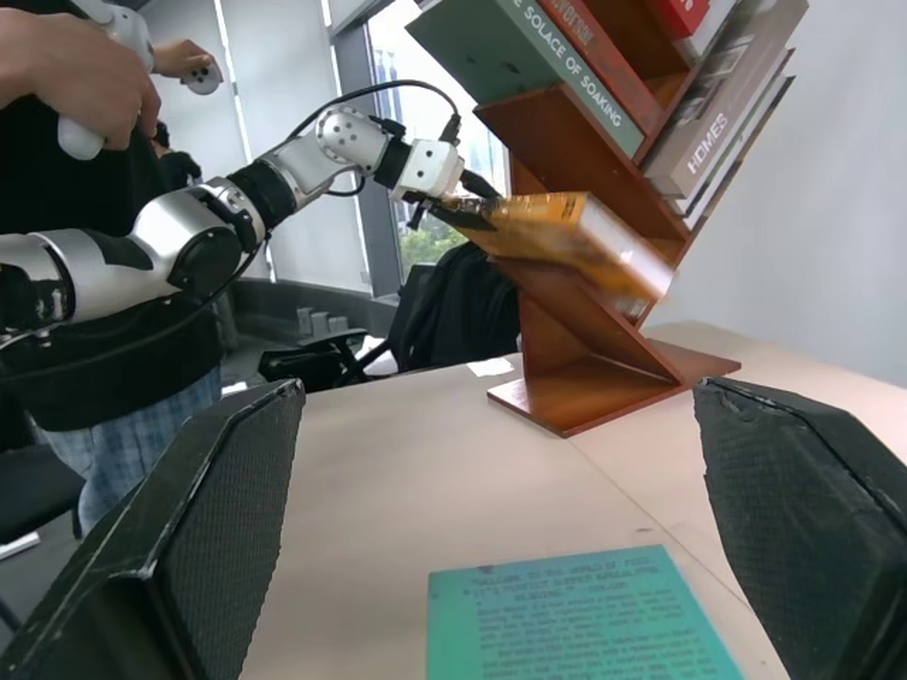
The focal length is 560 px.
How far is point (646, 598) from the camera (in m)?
0.327
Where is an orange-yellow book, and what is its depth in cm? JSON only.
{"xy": [569, 230], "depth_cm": 46.3}
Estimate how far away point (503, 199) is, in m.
0.517
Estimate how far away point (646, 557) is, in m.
0.358
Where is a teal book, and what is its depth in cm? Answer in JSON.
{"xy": [600, 615], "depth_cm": 31.9}
